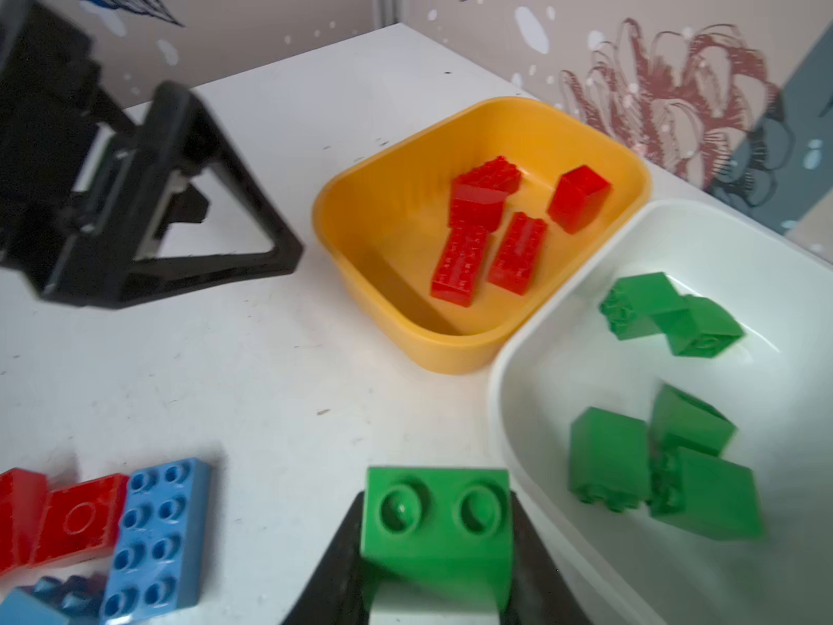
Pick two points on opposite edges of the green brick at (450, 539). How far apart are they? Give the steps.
Physical size ≈ 2.9 cm
Opposite edges: (361, 538), (512, 540)
Size in the image = √((512 − 361)² + (540 − 538)²) = 151 px
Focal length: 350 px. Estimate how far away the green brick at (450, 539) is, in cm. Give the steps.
Distance = focal length × physical size ÷ size in the image = 350 × 2.9 ÷ 151 = 6.7 cm
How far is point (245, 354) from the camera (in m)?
0.246
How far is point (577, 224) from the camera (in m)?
0.307
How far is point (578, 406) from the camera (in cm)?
23.4
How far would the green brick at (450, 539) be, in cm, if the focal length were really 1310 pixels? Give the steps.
Distance = focal length × physical size ÷ size in the image = 1310 × 2.9 ÷ 151 = 25.2 cm
